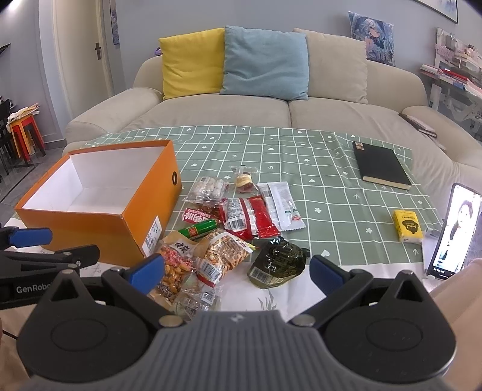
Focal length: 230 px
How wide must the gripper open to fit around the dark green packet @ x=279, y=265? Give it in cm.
6.1 cm.

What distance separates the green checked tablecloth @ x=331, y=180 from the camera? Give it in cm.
48.5 cm.

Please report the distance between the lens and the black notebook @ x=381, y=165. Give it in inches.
20.3 in.

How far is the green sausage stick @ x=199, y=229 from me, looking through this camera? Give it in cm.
36.1 cm.

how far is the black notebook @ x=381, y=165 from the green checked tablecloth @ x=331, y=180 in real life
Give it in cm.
18.1 cm.

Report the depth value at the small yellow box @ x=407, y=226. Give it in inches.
13.4 in.

